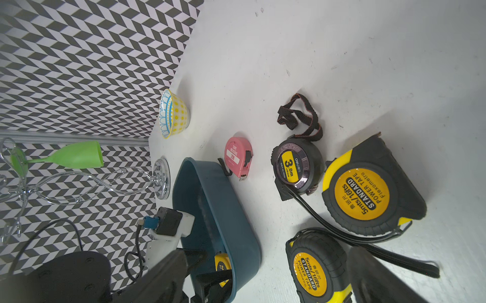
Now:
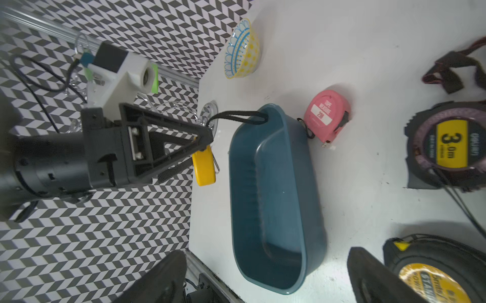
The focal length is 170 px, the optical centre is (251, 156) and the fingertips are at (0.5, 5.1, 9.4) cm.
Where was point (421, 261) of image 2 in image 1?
[299, 251]
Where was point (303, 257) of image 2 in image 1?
[232, 276]
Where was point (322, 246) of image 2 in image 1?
[257, 261]
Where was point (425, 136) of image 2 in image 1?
[278, 164]
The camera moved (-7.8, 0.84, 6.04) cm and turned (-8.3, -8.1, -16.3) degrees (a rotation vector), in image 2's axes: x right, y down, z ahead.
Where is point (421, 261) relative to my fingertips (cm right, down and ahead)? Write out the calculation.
Match in image 1: (299, 251)
Lens distortion: small
With the camera's turn undone = (299, 251) rotated by (8.3, 8.1, 16.3) degrees = (296, 236)
Disparity in x = 296 − 421 = -125 px
Pixels from centre = 296 − 251 = 45 px
Depth = (focal length × move right − pixels from centre × move ahead) ÷ disparity = (170 × (-7.8) − 45 × 6.04) ÷ (-125) = (-1326 − 271.8) ÷ (-125) = -1597.8 ÷ (-125) = 12.8 cm
Right of the camera ≈ 12.8 cm
Down from the camera ≈ 7.4 cm
From the fingertips = (right, down, depth) − fingertips = (12.8, 7.4, 12.8) − (0.5, 5.1, 9.4) = (12.3, 2.3, 3.4) cm
If I closed now, would that point be between the fingertips? no
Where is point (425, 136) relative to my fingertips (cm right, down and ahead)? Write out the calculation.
Match in image 1: (278, 164)
Lens distortion: small
With the camera's turn undone = (278, 164) rotated by (8.3, 8.1, 16.3) degrees = (303, 150)
Disparity in x = 303 − 425 = -122 px
Pixels from centre = 303 − 251 = 52 px
Depth = (focal length × move right − pixels from centre × move ahead) ÷ disparity = (170 × (-7.8) − 52 × 6.04) ÷ (-122) = (-1326 − 314.08) ÷ (-122) = -1640.08 ÷ (-122) = 13.4 cm
Right of the camera = (x − centre x) × depth ÷ focal length = (425 − 251) × 13.4 ÷ 170 = 13.7 cm
Down from the camera = (y − centre y) × depth ÷ focal length = (136 − 156) × 13.4 ÷ 170 = -1.6 cm
From the fingertips = (right, down, depth) − fingertips = (13.7, -1.6, 13.4) − (0.5, 5.1, 9.4) = (13.2, -6.7, 4.0) cm
If I closed now, would that point be between the fingertips? no
